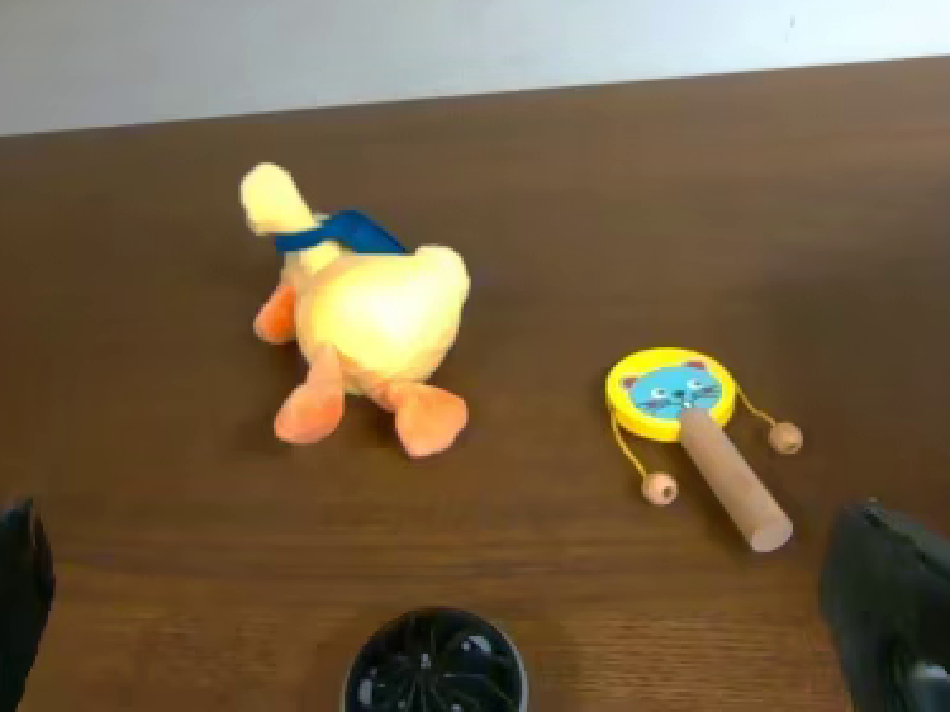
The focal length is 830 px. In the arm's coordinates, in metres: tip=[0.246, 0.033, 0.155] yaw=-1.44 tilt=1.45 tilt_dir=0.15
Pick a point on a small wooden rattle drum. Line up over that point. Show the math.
Small wooden rattle drum: at (672, 391)
Going straight down, the gripper lands: below the image
Offset right in the image ≈ 0.073 m
Offset up in the image ≈ 0.183 m
Image right, in the arm's axes = (cos(yaw), sin(yaw)) = (cos(-1.44), sin(-1.44)) = (0.130, -0.991)
Image up, in the arm's axes = (-sin(yaw), cos(yaw)) = (0.991, 0.130)
Move = offset right × image right + offset up × image up = 0.073 × (0.130, -0.991) + 0.183 × (0.991, 0.130) = (0.191, -0.049) m
New position = tip + move = (0.246, 0.033) + (0.191, -0.049) = (0.437, -0.016) m
Length of the move = √(0.191² + (-0.049)²) = 0.197 m
Already lined up (within 0.02 m)? 0.197 ≥ 0.02, so no
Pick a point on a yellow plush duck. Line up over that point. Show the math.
Yellow plush duck: at (368, 305)
Going straight down, the gripper lands: below the image
Offset right in the image ≈ -0.045 m
Offset up in the image ≈ 0.209 m
Image right, in the arm's axes = (cos(yaw), sin(yaw)) = (cos(-1.44), sin(-1.44)) = (0.130, -0.991)
Image up, in the arm's axes = (-sin(yaw), cos(yaw)) = (0.991, 0.130)
Move = offset right × image right + offset up × image up = -0.045 × (0.130, -0.991) + 0.209 × (0.991, 0.130) = (0.201, 0.072) m
New position = tip + move = (0.246, 0.033) + (0.201, 0.072) = (0.447, 0.105) m
Length of the move = √(0.201² + 0.072²) = 0.214 m
Already lined up (within 0.02 m)? 0.214 ≥ 0.02, so no
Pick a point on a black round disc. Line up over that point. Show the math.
Black round disc: at (442, 662)
Going straight down, the gripper lands: below the image
Offset right in the image ≈ -0.019 m
Offset up in the image ≈ 0.071 m
Image right, in the arm's axes = (cos(yaw), sin(yaw)) = (cos(-1.44), sin(-1.44)) = (0.130, -0.991)
Image up, in the arm's axes = (-sin(yaw), cos(yaw)) = (0.991, 0.130)
Move = offset right × image right + offset up × image up = -0.019 × (0.130, -0.991) + 0.071 × (0.991, 0.130) = (0.068, 0.028) m
New position = tip + move = (0.246, 0.033) + (0.068, 0.028) = (0.314, 0.061) m
Length of the move = √(0.068² + 0.028²) = 0.074 m
Already lined up (within 0.02 m)? 0.074 ≥ 0.02, so no
